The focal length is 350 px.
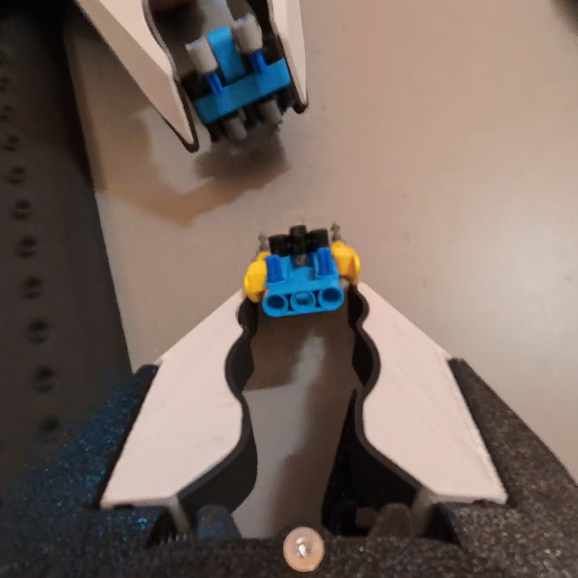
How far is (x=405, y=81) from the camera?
7.38 inches

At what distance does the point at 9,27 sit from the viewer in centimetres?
23.4

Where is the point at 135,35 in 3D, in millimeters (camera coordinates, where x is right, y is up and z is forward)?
(-52, 86, 135)

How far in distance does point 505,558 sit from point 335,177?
0.160m

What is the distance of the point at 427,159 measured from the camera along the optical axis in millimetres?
169

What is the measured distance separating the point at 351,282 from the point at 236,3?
0.483 feet

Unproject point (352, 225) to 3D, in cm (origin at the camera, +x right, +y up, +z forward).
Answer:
(3.0, 2.8, 16.5)

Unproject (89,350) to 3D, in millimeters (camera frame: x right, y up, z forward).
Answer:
(-84, -28, 152)

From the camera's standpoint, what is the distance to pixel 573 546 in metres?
0.049

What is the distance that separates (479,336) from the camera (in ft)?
0.444

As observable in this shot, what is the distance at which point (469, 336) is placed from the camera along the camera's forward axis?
0.136m

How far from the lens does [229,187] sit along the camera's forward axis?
18.8cm

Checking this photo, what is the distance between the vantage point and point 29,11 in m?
0.243

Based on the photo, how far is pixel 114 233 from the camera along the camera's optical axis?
0.193 meters
